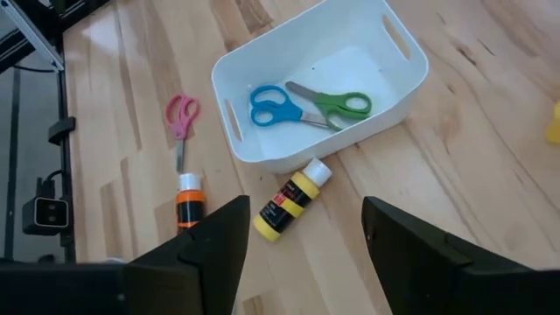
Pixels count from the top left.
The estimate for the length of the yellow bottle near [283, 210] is 0.099 meters.
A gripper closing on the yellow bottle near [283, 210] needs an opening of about 0.031 meters.
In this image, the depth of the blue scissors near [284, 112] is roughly 0.356 meters.
